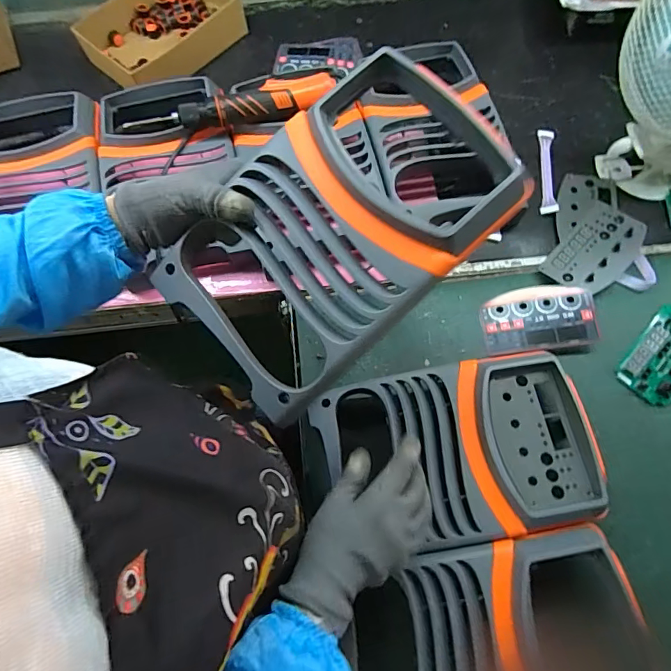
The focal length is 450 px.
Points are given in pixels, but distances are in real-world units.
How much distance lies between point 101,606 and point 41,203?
13.38 inches

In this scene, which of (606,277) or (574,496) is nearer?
(574,496)

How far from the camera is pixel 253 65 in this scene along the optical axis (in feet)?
2.746

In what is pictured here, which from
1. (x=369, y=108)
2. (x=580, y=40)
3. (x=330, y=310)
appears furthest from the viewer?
(x=580, y=40)

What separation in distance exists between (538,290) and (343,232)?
1.218 feet

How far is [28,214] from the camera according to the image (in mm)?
380

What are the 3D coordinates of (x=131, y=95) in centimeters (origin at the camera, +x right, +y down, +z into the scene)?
(-32.6, -38.4, 71.2)

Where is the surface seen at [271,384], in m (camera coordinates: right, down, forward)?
(-0.058, 0.044, 0.405)

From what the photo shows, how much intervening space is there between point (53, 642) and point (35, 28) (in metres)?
1.103

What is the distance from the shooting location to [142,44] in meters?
0.863

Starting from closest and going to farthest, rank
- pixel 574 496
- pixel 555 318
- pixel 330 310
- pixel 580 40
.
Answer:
pixel 330 310 < pixel 574 496 < pixel 555 318 < pixel 580 40

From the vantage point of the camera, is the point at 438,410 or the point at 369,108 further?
the point at 369,108

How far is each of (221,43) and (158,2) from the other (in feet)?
0.503

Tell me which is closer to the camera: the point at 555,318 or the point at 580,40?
the point at 555,318

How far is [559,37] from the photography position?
0.830 metres

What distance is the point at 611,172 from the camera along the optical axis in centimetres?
71.6

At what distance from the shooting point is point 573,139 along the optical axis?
29.75 inches

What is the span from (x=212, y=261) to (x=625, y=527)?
636 millimetres

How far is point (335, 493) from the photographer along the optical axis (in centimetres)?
40.4

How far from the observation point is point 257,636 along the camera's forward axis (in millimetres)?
332

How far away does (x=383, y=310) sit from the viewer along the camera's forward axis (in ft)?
1.239

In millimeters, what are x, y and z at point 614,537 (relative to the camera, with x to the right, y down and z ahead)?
(322, 233, 517)

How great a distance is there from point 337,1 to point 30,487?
41.15 inches
